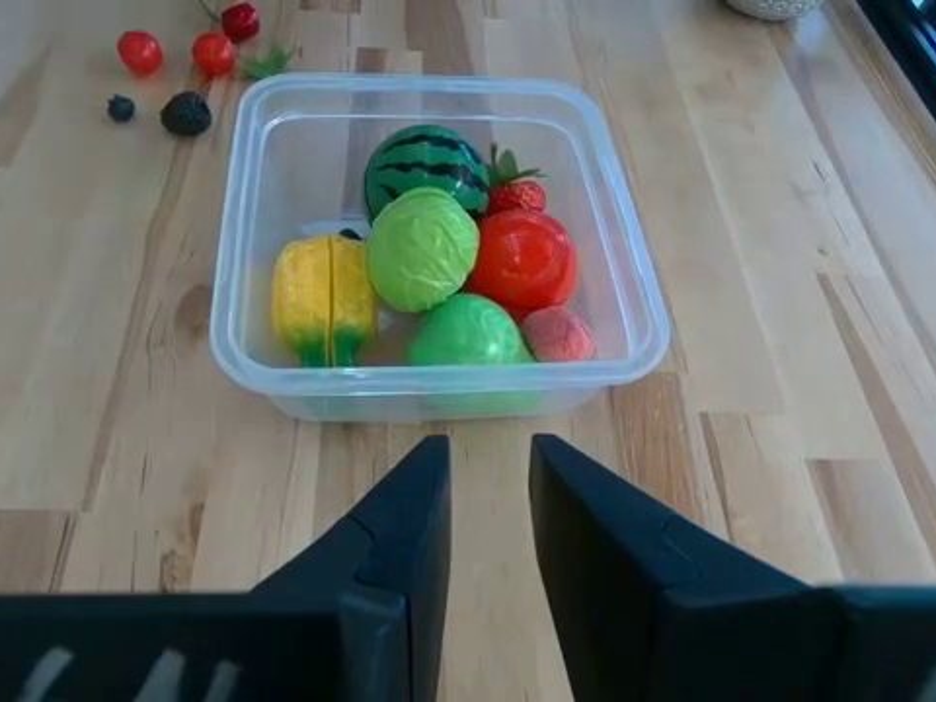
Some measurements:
0.03m of clearance, enough for the green fruit at (424, 233)? True or false?
Answer: false
Which one is more distant from the lens: the striped melon or the green fruit at (424, 233)? Tell me briefly.
Answer: The striped melon, I'd say.
How far is the strawberry at (515, 194) to the striped melon at (424, 156)? Use meters. Answer in a sentence.
Answer: It comes to 0.054m.
